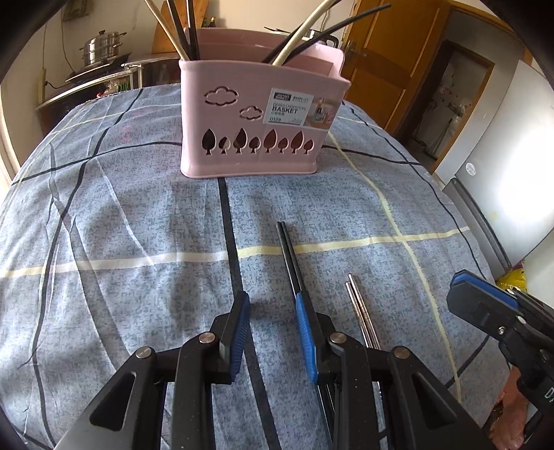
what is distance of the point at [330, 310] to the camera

around 13.7 centimeters

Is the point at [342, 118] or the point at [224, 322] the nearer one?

the point at [224, 322]

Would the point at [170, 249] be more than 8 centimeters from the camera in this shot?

yes

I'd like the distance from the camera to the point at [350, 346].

around 7.2 centimeters

